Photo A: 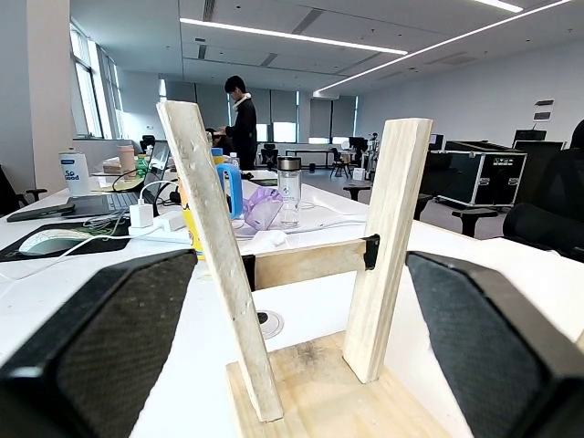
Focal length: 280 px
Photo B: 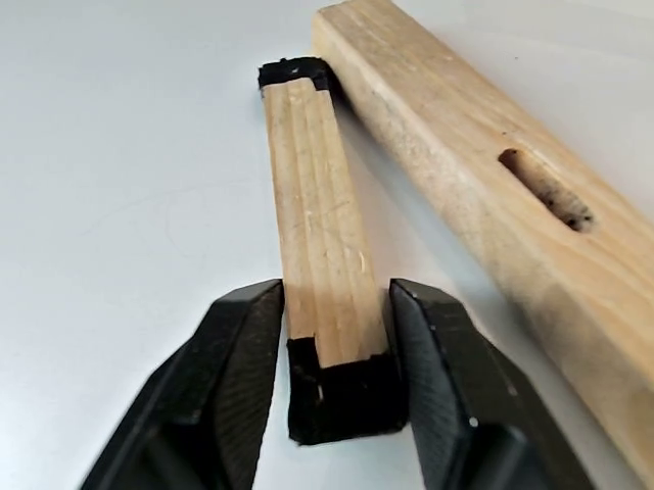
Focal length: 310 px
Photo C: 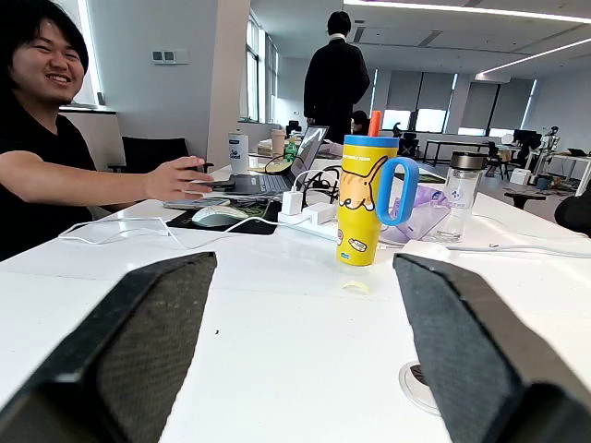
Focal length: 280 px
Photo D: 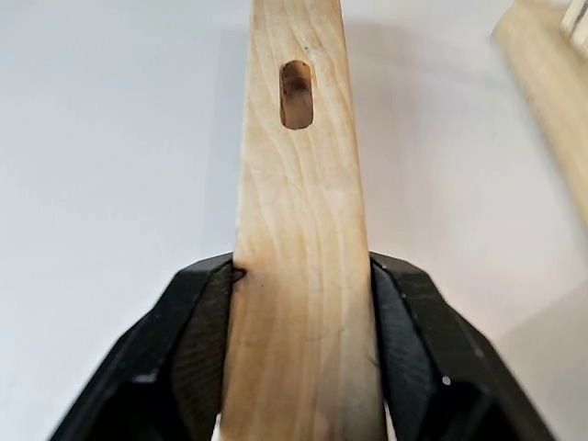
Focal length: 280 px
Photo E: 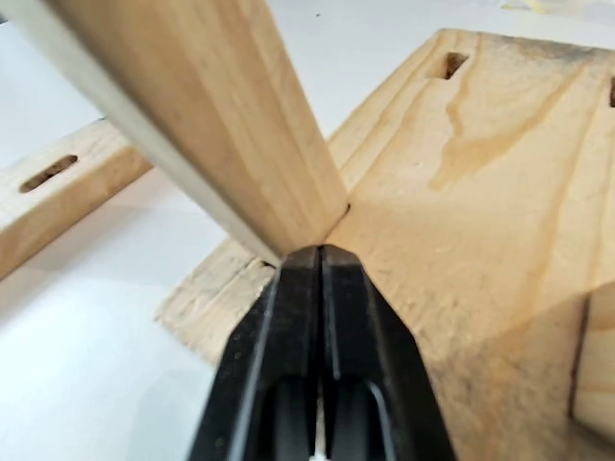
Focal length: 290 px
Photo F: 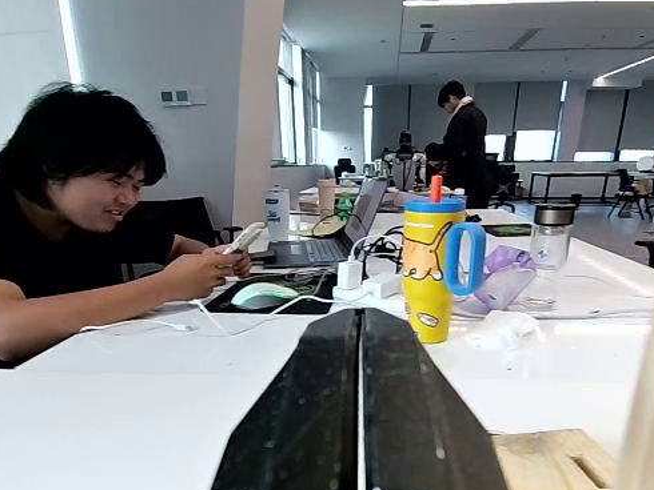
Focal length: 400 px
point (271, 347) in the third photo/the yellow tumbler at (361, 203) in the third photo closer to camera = point (271, 347) in the third photo
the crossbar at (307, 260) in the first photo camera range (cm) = 20.0
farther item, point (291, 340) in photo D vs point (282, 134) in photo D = point (282, 134) in photo D
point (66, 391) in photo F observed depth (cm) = 47.9
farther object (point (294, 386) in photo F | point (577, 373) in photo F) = point (577, 373) in photo F
